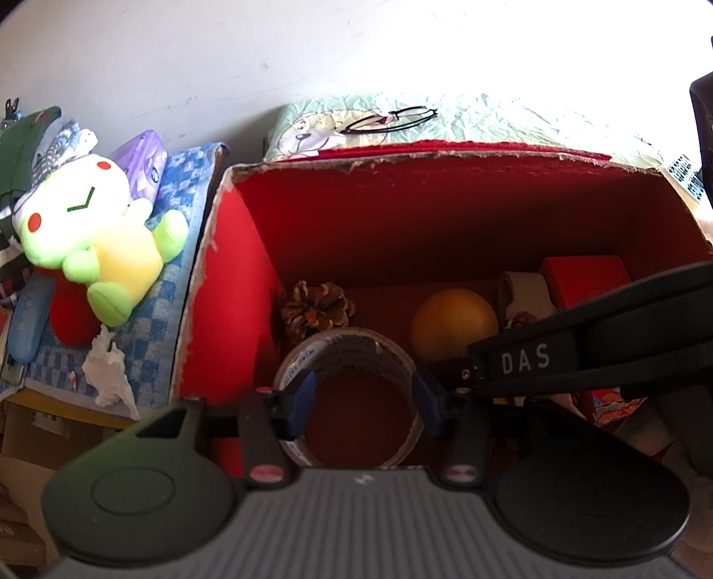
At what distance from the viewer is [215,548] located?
0.121 ft

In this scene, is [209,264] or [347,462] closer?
[209,264]

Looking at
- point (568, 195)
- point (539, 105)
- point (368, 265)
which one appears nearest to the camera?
point (568, 195)

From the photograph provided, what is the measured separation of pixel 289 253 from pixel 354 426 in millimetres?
126

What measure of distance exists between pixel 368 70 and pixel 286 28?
0.482ft

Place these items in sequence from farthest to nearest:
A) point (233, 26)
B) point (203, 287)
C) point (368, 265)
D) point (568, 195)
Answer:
point (233, 26)
point (368, 265)
point (568, 195)
point (203, 287)

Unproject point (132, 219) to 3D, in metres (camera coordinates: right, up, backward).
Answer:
(-0.242, 0.078, -0.273)

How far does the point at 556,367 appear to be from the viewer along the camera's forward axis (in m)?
0.07

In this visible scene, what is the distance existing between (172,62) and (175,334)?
1.451 feet

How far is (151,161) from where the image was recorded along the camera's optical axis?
0.37 metres

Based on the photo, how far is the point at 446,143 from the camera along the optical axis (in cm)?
16.2

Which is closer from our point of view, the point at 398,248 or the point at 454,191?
the point at 454,191

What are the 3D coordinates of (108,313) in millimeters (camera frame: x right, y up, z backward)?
(-226, -16, -223)

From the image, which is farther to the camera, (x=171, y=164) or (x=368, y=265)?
(x=171, y=164)

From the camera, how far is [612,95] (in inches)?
16.66

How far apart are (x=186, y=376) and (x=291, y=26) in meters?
0.50

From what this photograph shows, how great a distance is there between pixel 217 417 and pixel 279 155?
0.37 m

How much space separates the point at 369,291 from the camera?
265 millimetres

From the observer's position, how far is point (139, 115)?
0.43 m

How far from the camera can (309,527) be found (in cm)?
4.5

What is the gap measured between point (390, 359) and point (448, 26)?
1.613ft

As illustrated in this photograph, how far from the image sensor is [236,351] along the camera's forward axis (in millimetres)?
156

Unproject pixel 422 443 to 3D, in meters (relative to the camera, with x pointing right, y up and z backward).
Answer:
(0.037, -0.097, -0.200)
